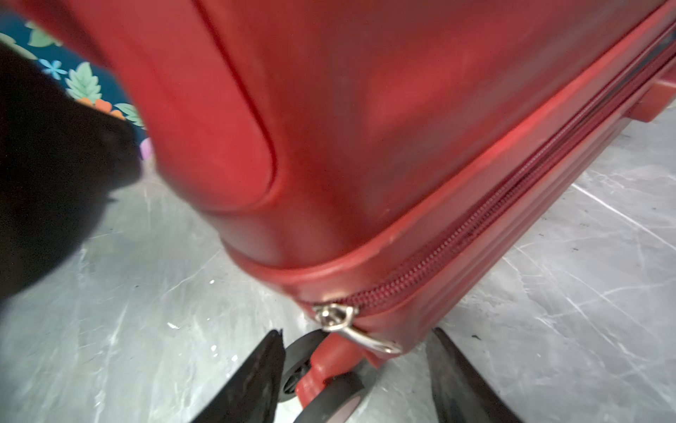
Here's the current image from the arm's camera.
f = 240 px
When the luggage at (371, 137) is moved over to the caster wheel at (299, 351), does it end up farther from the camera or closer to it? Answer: farther
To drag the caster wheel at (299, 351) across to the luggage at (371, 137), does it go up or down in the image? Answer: up
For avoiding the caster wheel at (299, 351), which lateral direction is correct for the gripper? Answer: right
